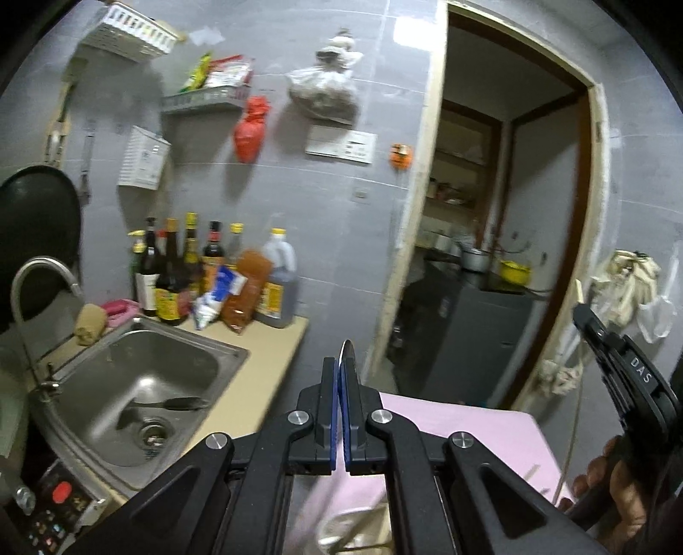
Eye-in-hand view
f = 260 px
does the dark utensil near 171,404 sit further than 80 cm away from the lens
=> No
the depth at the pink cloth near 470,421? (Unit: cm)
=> 45.6
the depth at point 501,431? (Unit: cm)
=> 42.9
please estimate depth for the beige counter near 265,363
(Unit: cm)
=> 53.5
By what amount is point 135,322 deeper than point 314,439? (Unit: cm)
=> 46.5
